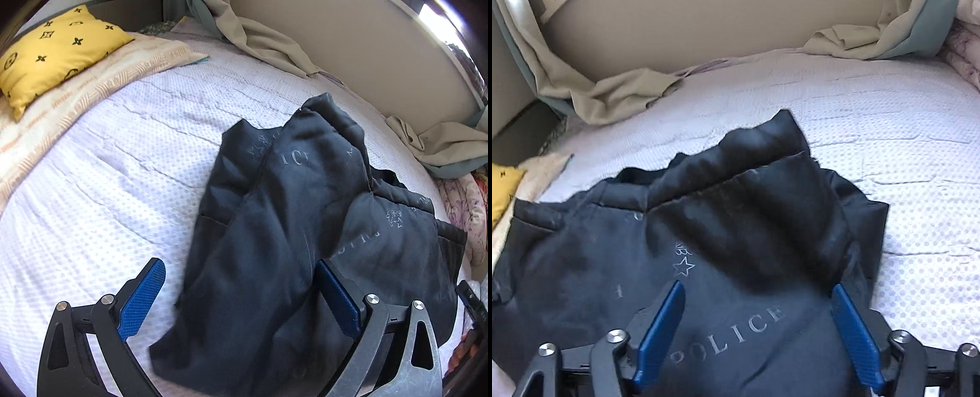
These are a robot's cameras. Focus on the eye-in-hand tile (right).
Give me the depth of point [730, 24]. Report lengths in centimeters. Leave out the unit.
62.1
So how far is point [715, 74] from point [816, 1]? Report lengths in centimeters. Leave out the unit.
34.8
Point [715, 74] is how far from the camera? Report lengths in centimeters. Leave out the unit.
64.2
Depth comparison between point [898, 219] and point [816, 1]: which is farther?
point [816, 1]
